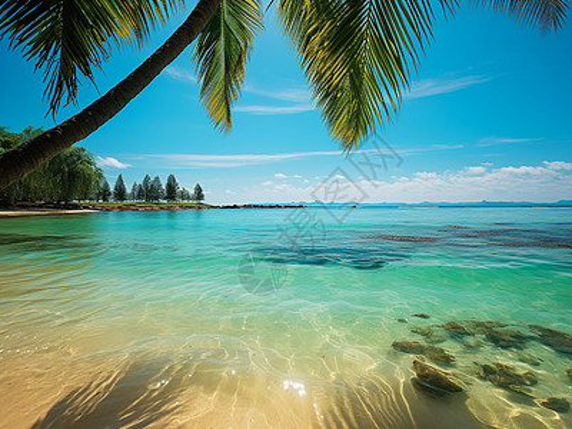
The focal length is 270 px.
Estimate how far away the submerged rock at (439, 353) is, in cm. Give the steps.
Edges: (424, 351), (455, 359)
Physical size: about 35.5 cm
Apparent size = sqrt((455 - 424)^2 + (359 - 351)^2) = 32 px
Distance = focal length * physical size / apparent size = 270 * 35.5 / 32 = 299.5 cm
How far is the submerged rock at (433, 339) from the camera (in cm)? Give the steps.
Edges: (423, 340), (447, 338)
Physical size: about 29.9 cm
Apparent size = sqrt((447 - 423)^2 + (340 - 338)^2) = 24 px
Distance = focal length * physical size / apparent size = 270 * 29.9 / 24 = 336.4 cm
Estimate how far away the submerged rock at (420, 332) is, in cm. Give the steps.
Edges: (410, 330), (433, 333)
Physical size: about 31.5 cm
Apparent size = sqrt((433 - 410)^2 + (333 - 330)^2) = 23 px
Distance = focal length * physical size / apparent size = 270 * 31.5 / 23 = 369.8 cm
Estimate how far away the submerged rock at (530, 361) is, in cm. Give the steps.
Edges: (517, 355), (540, 364)
Physical size: about 27.1 cm
Apparent size = sqrt((540 - 517)^2 + (364 - 355)^2) = 25 px
Distance = focal length * physical size / apparent size = 270 * 27.1 / 25 = 292.7 cm
